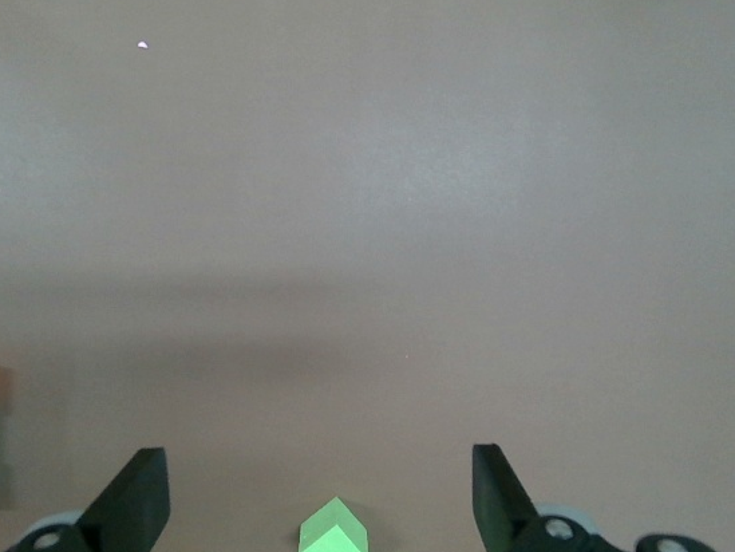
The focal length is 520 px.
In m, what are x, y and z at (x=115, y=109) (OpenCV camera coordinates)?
(-0.296, -0.196, 0.595)

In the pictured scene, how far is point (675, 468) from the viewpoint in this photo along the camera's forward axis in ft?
2.18

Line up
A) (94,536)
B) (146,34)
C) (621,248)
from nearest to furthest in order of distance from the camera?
1. (94,536)
2. (146,34)
3. (621,248)

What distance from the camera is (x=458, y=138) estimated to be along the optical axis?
610 mm

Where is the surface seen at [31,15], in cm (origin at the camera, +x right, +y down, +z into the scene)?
(-39.0, -30.2, 57.9)

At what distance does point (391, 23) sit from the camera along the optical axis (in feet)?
1.94

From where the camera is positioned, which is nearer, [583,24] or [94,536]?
[94,536]

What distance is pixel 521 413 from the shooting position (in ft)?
2.14

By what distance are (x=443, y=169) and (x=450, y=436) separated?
329mm

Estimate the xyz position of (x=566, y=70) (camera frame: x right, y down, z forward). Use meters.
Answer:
(0.233, -0.241, 0.602)

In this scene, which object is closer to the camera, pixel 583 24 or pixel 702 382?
pixel 583 24

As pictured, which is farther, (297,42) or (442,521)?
(442,521)

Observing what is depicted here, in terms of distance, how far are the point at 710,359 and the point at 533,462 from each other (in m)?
0.25

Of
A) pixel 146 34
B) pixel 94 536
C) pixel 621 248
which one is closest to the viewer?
pixel 94 536

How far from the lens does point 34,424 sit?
0.64m

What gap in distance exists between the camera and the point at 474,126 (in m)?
0.61

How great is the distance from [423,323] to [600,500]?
1.062 ft

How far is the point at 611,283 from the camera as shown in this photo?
2.082ft

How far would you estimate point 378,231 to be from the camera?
62.1 cm

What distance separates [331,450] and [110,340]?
305mm

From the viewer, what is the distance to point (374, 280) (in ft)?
2.06

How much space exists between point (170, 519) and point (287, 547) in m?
0.15

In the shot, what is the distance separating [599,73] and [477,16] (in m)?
0.16
